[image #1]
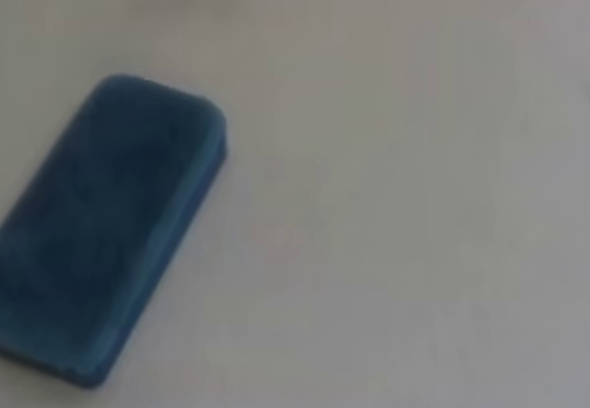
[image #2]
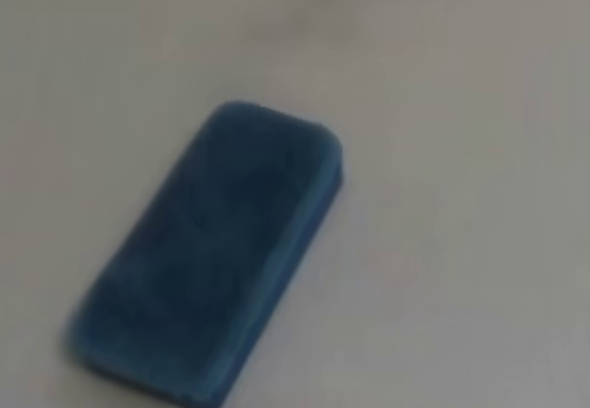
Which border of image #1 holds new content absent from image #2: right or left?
Right
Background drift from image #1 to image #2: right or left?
Right
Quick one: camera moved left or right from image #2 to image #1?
Right
